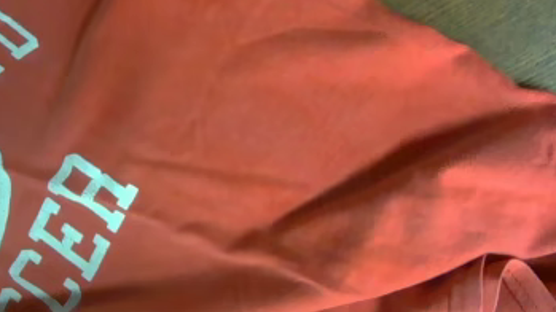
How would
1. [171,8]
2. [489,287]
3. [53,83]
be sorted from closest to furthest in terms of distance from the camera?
[489,287]
[171,8]
[53,83]

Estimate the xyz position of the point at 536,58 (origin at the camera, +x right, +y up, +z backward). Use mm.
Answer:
(122, 46, -246)

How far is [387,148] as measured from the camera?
0.269 metres

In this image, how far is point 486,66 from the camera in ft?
0.821

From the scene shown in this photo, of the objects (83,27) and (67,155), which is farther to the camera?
(67,155)

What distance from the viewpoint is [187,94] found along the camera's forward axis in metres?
0.284

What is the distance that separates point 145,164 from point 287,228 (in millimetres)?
90

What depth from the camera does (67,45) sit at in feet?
0.957

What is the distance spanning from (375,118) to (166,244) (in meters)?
0.144

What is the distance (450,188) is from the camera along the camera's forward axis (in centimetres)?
25.0

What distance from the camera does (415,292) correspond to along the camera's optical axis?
0.865 ft

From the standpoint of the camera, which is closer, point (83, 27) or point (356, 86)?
point (356, 86)

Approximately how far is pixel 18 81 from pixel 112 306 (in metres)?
0.147

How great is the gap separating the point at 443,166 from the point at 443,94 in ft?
0.118

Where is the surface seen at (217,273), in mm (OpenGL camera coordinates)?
(-35, -68, -301)

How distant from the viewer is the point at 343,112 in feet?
0.883

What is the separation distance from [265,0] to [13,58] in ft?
0.510

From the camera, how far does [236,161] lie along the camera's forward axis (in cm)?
28.8

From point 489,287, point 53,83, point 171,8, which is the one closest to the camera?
point 489,287

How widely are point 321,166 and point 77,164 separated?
5.78 inches

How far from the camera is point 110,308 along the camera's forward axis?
12.37 inches

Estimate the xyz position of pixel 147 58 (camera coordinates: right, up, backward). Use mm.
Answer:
(-72, 54, -283)

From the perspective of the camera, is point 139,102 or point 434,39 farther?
point 139,102
